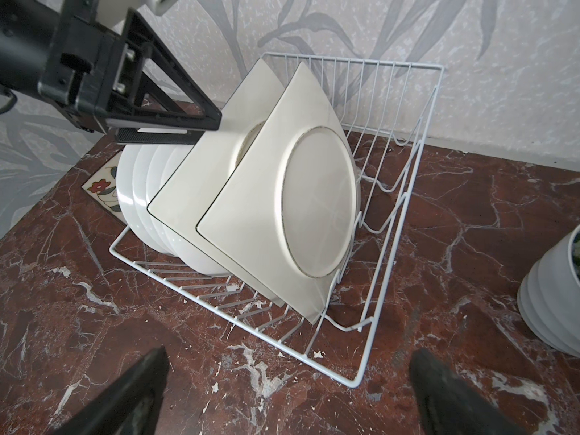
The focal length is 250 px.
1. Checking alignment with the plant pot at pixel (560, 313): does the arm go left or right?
Going by the photo, right.
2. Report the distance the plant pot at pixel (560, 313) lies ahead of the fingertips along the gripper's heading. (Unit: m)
0.110 meters more.
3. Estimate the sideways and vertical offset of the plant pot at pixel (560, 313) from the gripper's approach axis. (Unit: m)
Move 0.271 meters right and 0.096 meters down.
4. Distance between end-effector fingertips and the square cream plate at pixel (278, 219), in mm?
About 137 millimeters.
